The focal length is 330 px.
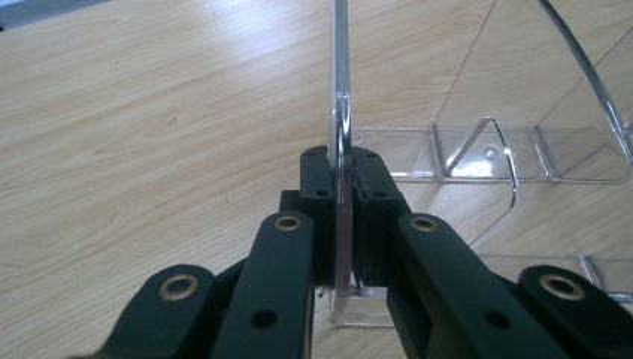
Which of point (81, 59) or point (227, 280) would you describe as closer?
point (227, 280)

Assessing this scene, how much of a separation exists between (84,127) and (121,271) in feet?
0.438

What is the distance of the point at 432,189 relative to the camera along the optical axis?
227 millimetres

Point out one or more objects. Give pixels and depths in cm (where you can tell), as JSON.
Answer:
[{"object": "worktop", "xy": [150, 112], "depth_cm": 26.9}, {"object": "rack", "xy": [523, 96]}]

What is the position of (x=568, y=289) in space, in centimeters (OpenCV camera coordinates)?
(4.7, 2.0, 6.0)

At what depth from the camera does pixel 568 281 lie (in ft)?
0.198

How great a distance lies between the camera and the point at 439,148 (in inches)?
9.56

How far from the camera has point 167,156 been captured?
246 mm

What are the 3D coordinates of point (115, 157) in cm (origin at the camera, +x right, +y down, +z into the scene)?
(-15.4, -1.7, 24.7)

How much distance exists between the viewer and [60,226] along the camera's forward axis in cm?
22.0

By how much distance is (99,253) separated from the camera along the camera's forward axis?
210mm

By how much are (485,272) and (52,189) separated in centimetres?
28.4

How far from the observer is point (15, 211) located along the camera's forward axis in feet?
0.743

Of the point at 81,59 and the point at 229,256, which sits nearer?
the point at 229,256

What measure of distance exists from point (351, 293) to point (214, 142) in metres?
0.198

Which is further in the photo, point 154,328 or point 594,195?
point 594,195

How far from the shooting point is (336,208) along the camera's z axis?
8.8 centimetres

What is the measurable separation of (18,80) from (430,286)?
388mm
